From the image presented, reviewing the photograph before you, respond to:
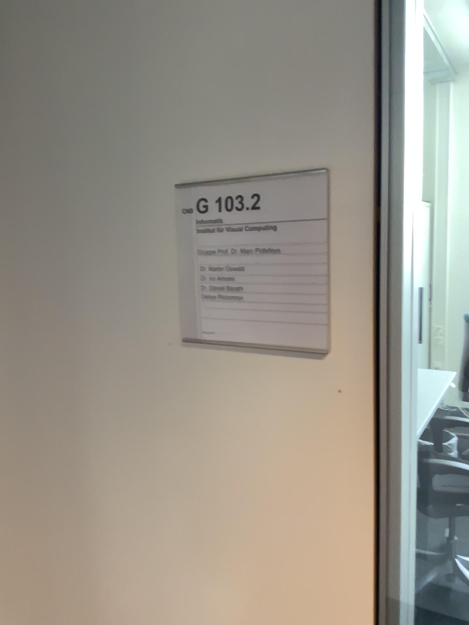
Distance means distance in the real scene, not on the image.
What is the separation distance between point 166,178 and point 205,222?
87 millimetres

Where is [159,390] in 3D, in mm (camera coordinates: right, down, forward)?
(-110, 125, 761)

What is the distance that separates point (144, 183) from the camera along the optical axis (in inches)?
28.5

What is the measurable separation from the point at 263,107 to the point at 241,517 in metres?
0.54

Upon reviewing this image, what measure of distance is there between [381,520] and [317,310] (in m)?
0.26

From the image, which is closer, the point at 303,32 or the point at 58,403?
the point at 303,32

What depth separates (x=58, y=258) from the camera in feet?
2.73

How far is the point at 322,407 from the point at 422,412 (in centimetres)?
157

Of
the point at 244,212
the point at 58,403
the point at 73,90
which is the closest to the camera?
the point at 244,212

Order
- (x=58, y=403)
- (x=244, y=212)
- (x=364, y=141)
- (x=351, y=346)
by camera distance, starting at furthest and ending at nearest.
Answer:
1. (x=58, y=403)
2. (x=244, y=212)
3. (x=351, y=346)
4. (x=364, y=141)

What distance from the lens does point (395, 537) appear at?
2.01 feet

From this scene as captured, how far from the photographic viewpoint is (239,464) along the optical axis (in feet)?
2.31

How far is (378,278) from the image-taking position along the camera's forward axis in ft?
1.90

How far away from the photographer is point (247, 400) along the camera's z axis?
686 millimetres

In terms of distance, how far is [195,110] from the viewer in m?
0.67

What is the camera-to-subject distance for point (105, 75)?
29.0 inches

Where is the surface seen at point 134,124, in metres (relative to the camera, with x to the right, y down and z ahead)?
(-0.14, -0.25, 0.72)

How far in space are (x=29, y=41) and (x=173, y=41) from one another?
28 cm

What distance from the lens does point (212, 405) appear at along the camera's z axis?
2.35ft

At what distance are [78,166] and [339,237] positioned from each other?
43cm

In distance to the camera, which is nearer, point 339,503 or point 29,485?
point 339,503

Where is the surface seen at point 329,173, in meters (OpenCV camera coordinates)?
(0.11, -0.15, 0.59)

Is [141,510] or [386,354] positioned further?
[141,510]
